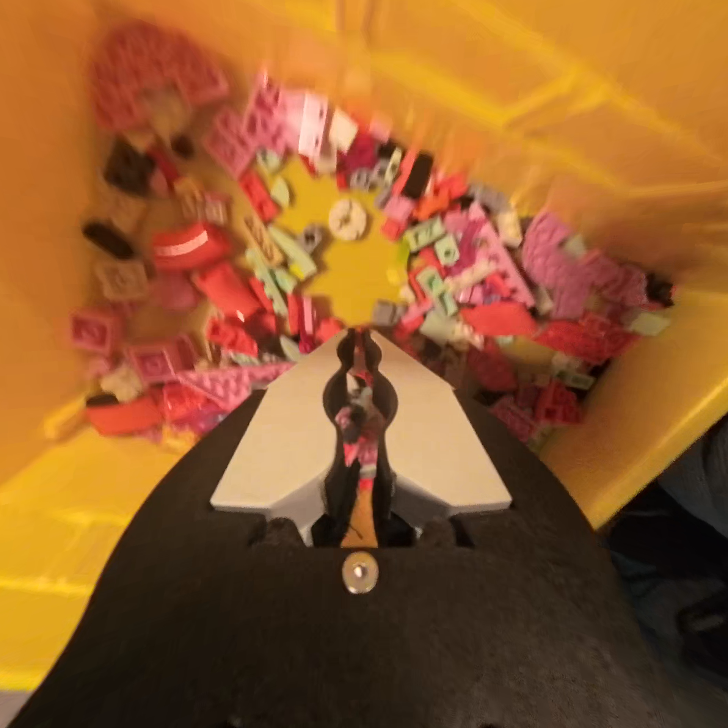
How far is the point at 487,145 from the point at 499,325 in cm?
7.3

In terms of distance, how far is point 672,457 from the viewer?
0.469 feet

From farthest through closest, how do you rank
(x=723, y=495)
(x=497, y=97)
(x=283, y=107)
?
1. (x=723, y=495)
2. (x=283, y=107)
3. (x=497, y=97)

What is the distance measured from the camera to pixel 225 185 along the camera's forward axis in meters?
0.124

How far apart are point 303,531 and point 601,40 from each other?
4.21 inches

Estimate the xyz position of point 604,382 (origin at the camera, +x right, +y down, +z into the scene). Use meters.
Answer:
(0.134, 0.010, 0.170)

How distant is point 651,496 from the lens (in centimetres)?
35.6

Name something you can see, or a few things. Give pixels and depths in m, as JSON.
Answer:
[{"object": "yellow bin", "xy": [512, 59], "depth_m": 0.061}]

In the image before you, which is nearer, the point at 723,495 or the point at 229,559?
the point at 229,559

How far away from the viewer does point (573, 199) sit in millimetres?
108

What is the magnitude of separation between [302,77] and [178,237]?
72mm

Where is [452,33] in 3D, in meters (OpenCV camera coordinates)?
(0.018, -0.066, 0.061)

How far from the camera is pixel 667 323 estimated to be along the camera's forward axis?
0.488 feet

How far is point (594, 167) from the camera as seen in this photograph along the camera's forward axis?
0.280ft

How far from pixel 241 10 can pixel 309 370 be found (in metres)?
0.097

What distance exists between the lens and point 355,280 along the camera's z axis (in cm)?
14.5

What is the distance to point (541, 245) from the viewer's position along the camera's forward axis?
0.134m
